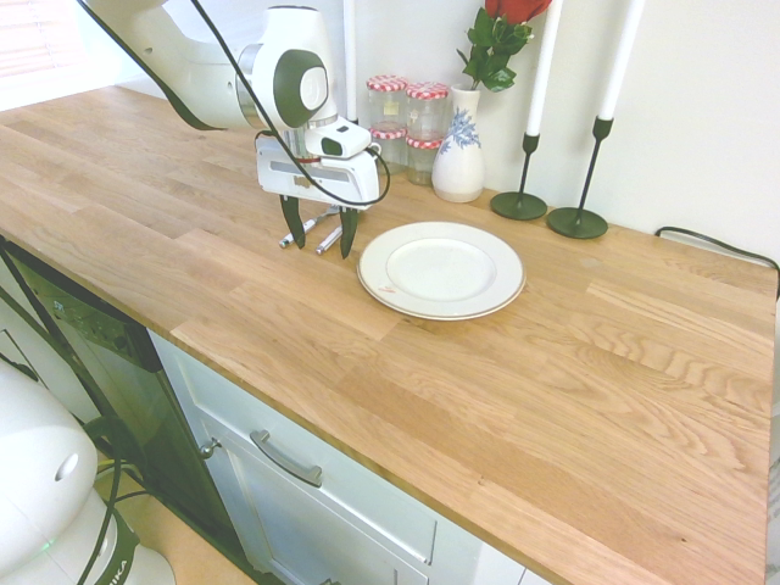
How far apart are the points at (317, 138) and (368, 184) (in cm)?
9.1
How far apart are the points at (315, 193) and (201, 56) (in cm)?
23.1
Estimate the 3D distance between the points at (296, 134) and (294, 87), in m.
0.12
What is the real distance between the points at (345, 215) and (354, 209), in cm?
1.6
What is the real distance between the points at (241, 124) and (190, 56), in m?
0.09
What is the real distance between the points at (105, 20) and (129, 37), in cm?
2.5
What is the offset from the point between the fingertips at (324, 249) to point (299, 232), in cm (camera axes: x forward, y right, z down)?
-0.7, -4.1, -2.7
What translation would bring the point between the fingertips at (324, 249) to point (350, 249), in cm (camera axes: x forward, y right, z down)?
-2.5, 4.4, 0.2
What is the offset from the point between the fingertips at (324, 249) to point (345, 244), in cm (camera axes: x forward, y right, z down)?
-4.2, 3.8, -0.4
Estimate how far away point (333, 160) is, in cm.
65.2
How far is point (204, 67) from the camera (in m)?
0.54
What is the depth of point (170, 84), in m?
0.53
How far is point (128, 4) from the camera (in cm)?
37.7
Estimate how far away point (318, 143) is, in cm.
63.9
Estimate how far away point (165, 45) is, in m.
0.49
